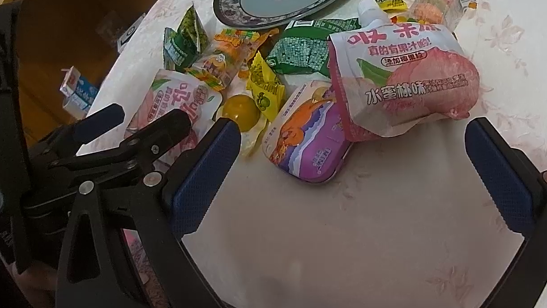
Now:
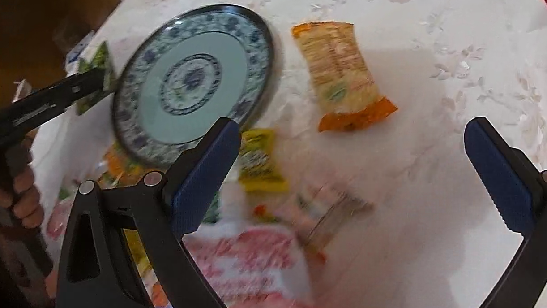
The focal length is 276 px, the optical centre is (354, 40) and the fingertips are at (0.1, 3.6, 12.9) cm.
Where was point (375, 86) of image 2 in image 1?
out of view
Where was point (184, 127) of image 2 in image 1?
[299, 1]
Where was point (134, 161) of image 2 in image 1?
[251, 33]
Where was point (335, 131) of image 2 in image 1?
out of view
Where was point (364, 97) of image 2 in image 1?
out of view
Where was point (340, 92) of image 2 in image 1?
out of view
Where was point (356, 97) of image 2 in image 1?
out of view
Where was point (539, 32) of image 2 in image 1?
out of view
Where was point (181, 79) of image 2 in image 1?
out of view
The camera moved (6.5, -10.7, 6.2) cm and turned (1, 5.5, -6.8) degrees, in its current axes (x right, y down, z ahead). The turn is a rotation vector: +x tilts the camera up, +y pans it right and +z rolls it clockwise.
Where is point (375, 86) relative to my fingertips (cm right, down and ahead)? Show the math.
Match in image 1: out of view, so can't triangulate
Depth ≈ 17.9 cm
Right of the camera = (x − centre x) × depth / focal length = (375 − 354) × 17.9 / 276 = 1.4 cm
Down from the camera = (y − centre y) × depth / focal length = (86 − 40) × 17.9 / 276 = 3.0 cm
From the fingertips = (right, down, depth) − fingertips = (1.4, 3.0, 17.9) − (0.1, 3.6, 12.9) = (1.3, -0.6, 5.0) cm
If I closed now, would that point be between the fingertips? no
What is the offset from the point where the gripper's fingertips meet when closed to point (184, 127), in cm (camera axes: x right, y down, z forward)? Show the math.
Match in image 1: (299, 1)
Lens distortion: too large to triangulate
Depth ≈ 18.0 cm
Right of the camera ≈ -13.4 cm
Down from the camera ≈ 6.9 cm
From the fingertips = (right, down, depth) − fingertips = (-13.4, 6.9, 18.0) − (0.1, 3.6, 12.9) = (-13.5, 3.3, 5.1) cm
If I closed now, would that point be between the fingertips? no
